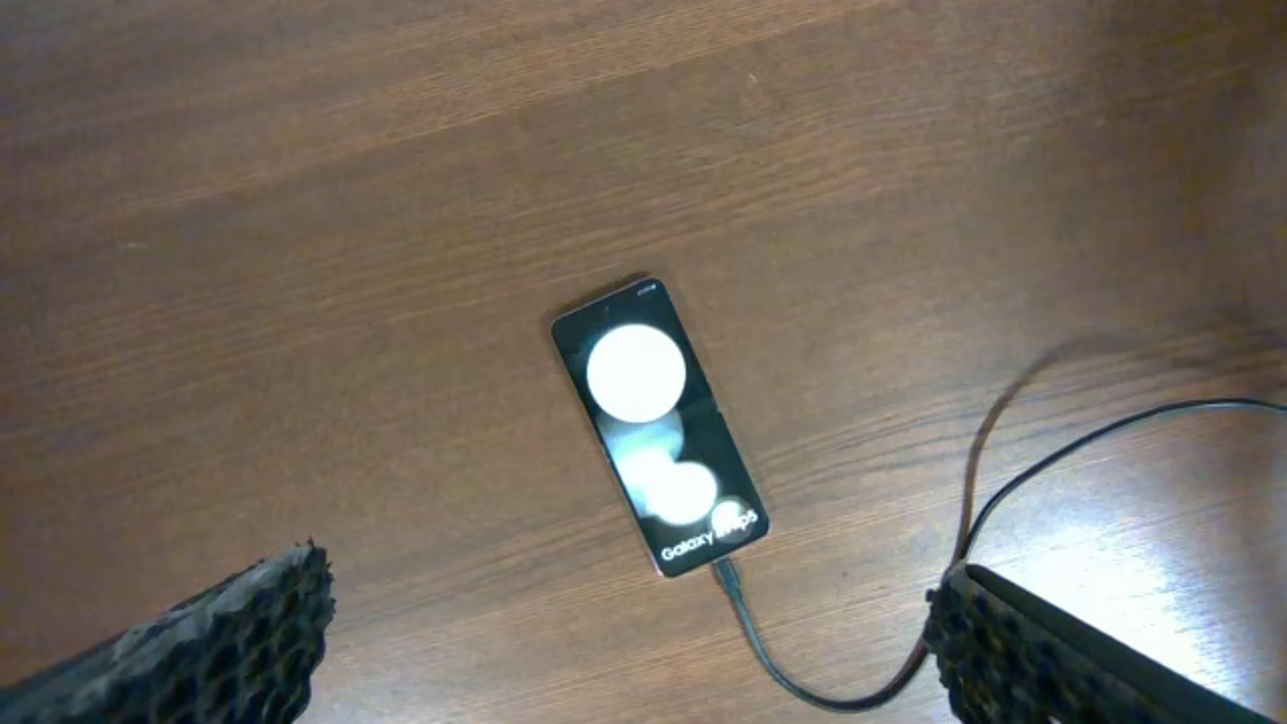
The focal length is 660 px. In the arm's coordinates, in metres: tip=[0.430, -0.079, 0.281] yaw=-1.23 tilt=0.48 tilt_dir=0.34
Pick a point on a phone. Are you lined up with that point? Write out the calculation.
Phone: at (624, 344)
Going straight down, the gripper lands at: (641, 435)
Offset right in the picture ≈ -0.010 m
Offset up in the picture ≈ 0.051 m
Picture right, in the arm's axes = (cos(yaw), sin(yaw)) = (cos(-1.23), sin(-1.23)) = (0.334, -0.942)
Picture up, in the arm's axes = (-sin(yaw), cos(yaw)) = (0.942, 0.334)
Move = offset right * picture right + offset up * picture up = -0.010 * (0.334, -0.942) + 0.051 * (0.942, 0.334) = (0.045, 0.026) m
Target = tip + move = (0.430, -0.079) + (0.045, 0.026) = (0.475, -0.053) m
Length of the move = sqrt(0.045^2 + 0.026^2) = 0.052 m
Lined up (within 0.02 m)? 0.052 >= 0.02, so no
